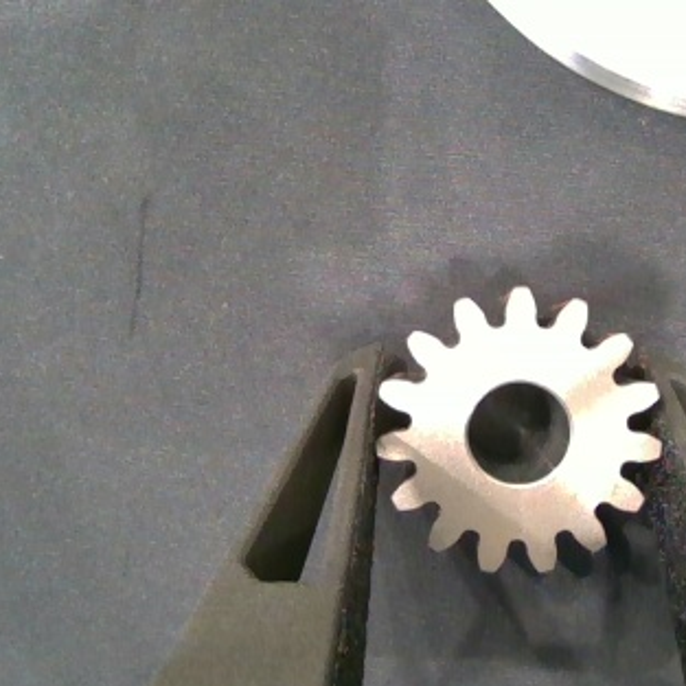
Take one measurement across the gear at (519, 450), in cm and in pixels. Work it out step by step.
Actual size ≈ 3.9 cm
Opposite edges: (519, 288), (519, 540)
Apparent size = 540 − 288 = 252 px
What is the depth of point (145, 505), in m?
0.13
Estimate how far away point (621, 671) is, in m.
0.13
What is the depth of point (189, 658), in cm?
6.9
